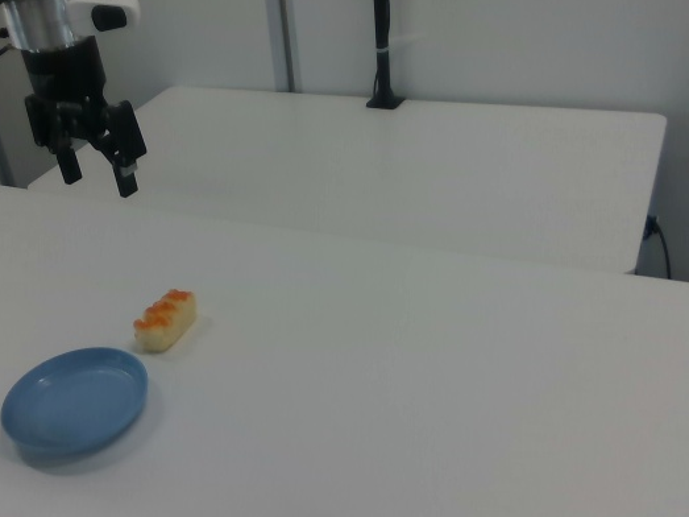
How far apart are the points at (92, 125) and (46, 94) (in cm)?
5.5
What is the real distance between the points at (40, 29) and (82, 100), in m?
0.084
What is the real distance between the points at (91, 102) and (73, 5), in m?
0.097
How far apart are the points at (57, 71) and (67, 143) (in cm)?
12.6
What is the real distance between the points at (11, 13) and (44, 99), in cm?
8.8
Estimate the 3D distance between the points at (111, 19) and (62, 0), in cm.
4.8
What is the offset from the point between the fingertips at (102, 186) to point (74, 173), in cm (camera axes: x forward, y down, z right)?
2.1, -1.7, -3.6
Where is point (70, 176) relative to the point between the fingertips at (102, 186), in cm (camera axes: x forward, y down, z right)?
1.7, -1.4, -4.0
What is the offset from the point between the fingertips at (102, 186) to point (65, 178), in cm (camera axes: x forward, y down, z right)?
1.5, -1.0, -4.5
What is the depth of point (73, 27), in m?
0.765
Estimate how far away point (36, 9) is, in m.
0.749
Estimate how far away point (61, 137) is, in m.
0.869
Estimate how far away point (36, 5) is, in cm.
74.7
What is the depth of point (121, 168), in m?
0.842
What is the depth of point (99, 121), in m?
0.823
